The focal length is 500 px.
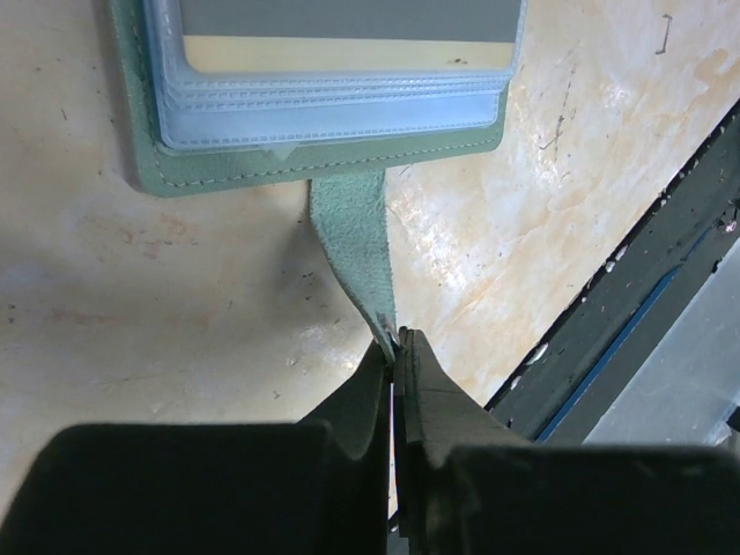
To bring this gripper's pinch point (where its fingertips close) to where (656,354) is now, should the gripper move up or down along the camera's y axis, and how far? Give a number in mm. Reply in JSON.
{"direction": "down", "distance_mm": 34}

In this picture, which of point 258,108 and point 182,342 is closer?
point 258,108

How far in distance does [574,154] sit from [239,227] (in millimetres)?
133

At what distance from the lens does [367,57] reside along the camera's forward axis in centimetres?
11.1

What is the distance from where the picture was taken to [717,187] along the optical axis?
0.28m

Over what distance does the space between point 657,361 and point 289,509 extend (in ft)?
1.22

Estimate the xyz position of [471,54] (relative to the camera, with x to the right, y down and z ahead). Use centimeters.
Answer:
(2.6, -5.7, 12.6)

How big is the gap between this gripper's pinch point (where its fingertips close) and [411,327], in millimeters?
27

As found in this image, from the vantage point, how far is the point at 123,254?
4.30 inches

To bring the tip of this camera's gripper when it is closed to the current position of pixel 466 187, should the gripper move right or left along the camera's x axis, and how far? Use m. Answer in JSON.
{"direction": "right", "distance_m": 0.022}

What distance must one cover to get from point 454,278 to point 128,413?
109mm

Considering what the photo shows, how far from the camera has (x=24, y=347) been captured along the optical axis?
0.11m

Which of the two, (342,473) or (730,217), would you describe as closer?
(342,473)

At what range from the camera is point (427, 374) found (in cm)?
11.2

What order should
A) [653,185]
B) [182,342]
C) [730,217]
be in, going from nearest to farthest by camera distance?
[182,342], [653,185], [730,217]

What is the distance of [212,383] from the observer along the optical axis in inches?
5.38

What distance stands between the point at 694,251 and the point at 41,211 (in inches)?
12.90

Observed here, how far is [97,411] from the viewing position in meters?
0.12

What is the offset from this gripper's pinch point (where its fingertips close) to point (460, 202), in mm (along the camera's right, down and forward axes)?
(20, -44, 14)

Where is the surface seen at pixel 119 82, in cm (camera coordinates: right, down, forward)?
(-4.6, -3.6, 9.5)

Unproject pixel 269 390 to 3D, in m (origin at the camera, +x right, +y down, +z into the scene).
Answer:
(-0.029, 0.033, 0.150)

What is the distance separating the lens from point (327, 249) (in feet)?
0.43

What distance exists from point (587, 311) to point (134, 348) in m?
0.21

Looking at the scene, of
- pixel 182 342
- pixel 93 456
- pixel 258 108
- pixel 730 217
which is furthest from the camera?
pixel 730 217

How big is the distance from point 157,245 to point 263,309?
33 mm

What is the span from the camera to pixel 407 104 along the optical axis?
12.6 centimetres
